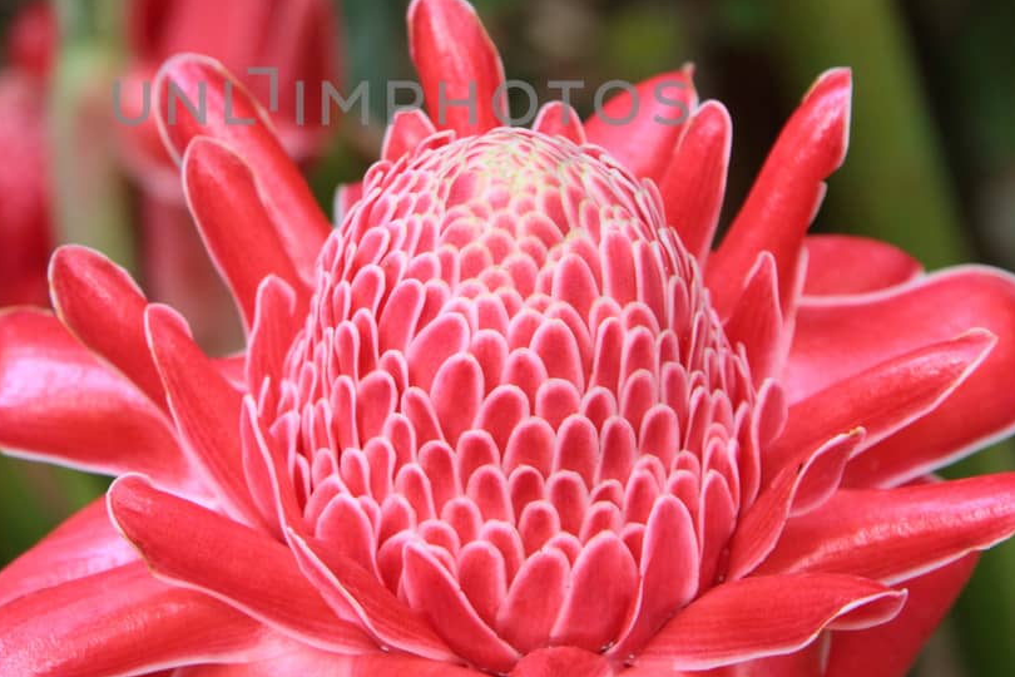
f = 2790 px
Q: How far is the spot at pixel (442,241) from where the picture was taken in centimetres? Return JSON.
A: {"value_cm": 33.7}
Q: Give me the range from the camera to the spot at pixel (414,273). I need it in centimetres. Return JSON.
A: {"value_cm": 33.7}
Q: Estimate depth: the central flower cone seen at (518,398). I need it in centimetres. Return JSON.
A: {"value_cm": 33.3}
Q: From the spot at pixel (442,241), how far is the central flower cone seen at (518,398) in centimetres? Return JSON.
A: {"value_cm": 2.1}
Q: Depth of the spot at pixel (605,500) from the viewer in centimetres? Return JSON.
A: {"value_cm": 33.5}
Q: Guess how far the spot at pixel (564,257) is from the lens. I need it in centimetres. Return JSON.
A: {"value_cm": 33.5}
